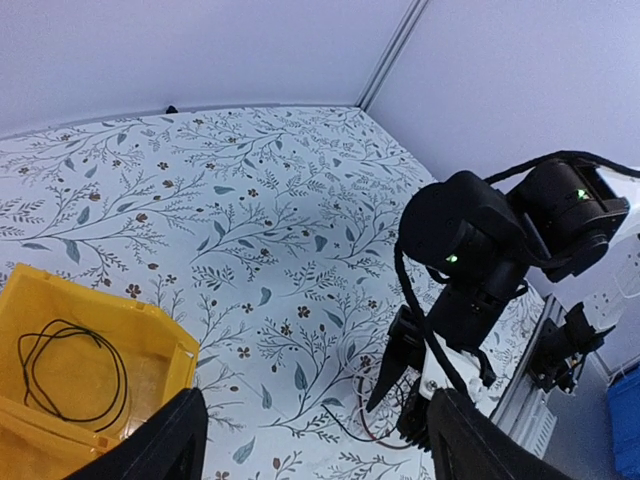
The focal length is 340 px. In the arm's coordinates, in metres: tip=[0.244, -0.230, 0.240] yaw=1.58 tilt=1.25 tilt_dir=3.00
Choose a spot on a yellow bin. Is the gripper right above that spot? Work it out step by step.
Yellow bin: pixel (81, 382)
Spot straight below the gripper: (208, 460)
Offset right in the picture ≈ -0.129 m
Offset up in the picture ≈ 0.042 m
Picture right, in the arm's axes = (cos(yaw), sin(yaw)) = (cos(1.58), sin(1.58)) = (-0.009, 1.000)
Picture up, in the arm's axes = (-sin(yaw), cos(yaw)) = (-1.000, -0.009)
Move = offset right * picture right + offset up * picture up = -0.129 * (-0.009, 1.000) + 0.042 * (-1.000, -0.009) = (-0.041, -0.129) m
New position = tip + move = (0.244, -0.230) + (-0.041, -0.129) = (0.203, -0.359) m
Length of the move = sqrt((-0.041)^2 + (-0.129)^2) = 0.135 m
Lined up (within 0.02 m)? 0.135 >= 0.02, so no
